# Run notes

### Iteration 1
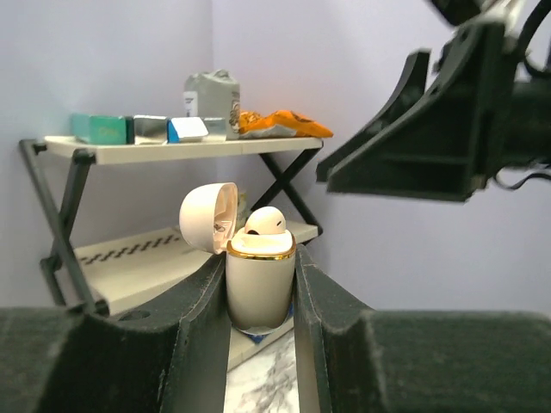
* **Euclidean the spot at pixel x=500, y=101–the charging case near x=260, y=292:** 0.189 m

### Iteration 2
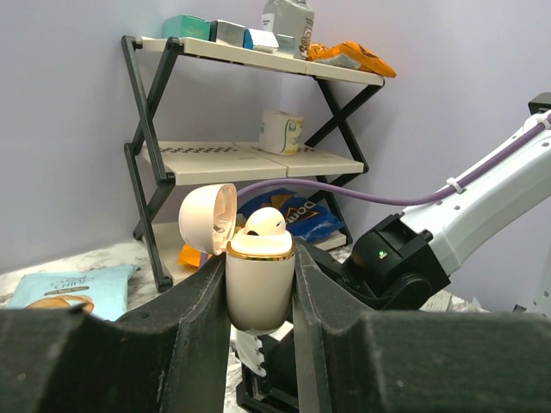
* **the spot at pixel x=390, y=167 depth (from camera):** 0.854 m
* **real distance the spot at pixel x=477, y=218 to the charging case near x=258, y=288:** 0.278 m
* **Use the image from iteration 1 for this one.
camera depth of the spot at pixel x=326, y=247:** 0.856 m
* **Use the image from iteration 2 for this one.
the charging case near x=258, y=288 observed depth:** 0.095 m
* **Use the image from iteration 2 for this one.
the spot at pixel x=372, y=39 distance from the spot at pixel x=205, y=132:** 0.475 m
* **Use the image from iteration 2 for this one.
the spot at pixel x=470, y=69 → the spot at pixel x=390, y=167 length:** 0.270 m
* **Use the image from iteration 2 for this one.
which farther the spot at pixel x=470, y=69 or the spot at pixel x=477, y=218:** The spot at pixel x=470, y=69
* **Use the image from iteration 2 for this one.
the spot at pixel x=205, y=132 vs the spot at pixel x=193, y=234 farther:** The spot at pixel x=205, y=132
